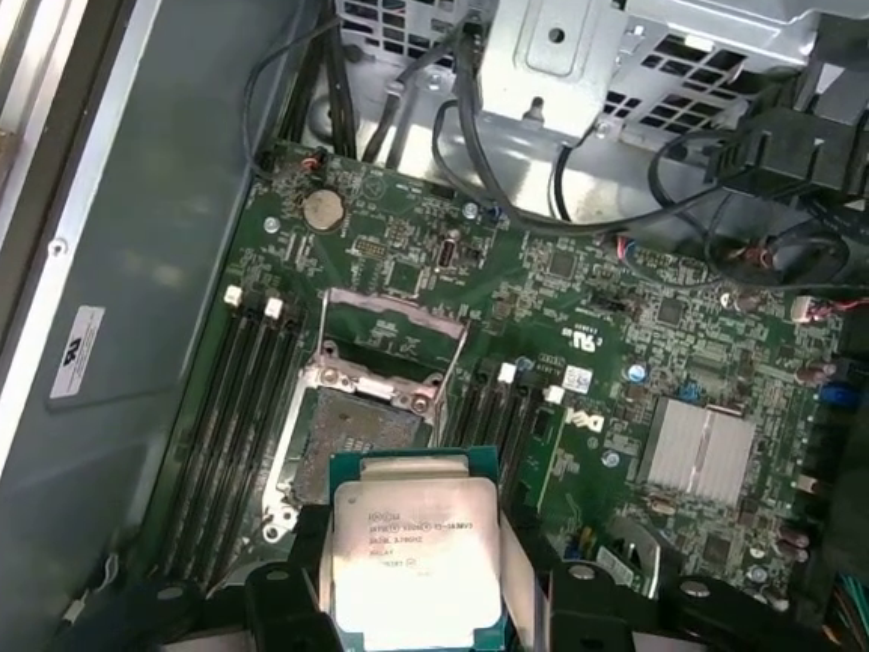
Quick one: depth of the motherboard? -> The camera is 28.9 cm from the motherboard.
Planning a pinch grasp: is the finned silver heatsink @ 699,447 narrower than the 7 cm finger gap? True or false? -> true
depth of the finned silver heatsink @ 699,447 -> Approximately 28.1 cm.
How far is the motherboard @ 673,399 located from the finned silver heatsink @ 699,447? -> Close to 2.5 cm.
